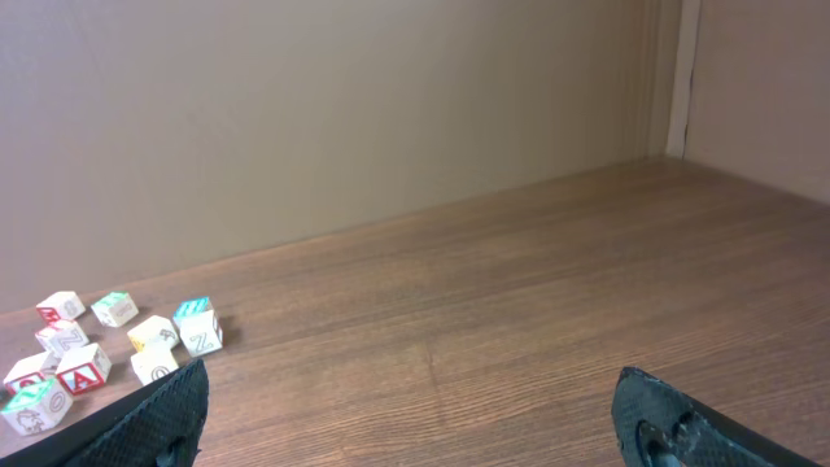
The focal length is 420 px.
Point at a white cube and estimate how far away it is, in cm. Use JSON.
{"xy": [113, 309], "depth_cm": 49.0}
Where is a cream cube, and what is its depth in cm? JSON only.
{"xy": [153, 332], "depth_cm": 41.7}
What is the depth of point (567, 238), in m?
0.51
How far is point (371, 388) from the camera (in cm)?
34.1
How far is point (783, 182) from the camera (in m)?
0.56
